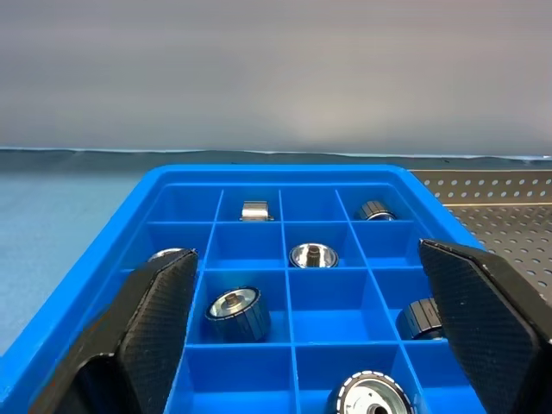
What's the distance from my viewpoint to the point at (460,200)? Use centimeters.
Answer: Approx. 41.3 centimeters
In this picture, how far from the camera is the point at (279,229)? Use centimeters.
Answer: Approx. 26.4 centimeters
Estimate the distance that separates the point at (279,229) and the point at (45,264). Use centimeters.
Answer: Approx. 20.9 centimeters
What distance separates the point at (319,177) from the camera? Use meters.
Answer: Approx. 0.298 meters
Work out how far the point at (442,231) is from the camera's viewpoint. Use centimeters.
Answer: Approx. 23.0 centimeters
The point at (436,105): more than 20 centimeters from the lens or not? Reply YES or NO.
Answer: YES
